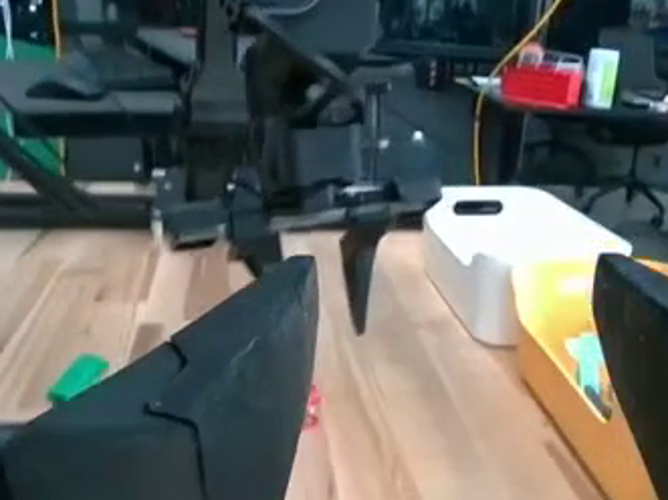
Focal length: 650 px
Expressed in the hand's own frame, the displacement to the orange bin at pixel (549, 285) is 10 centimetres to the right, 21 centimetres down and 34 centimetres forward.
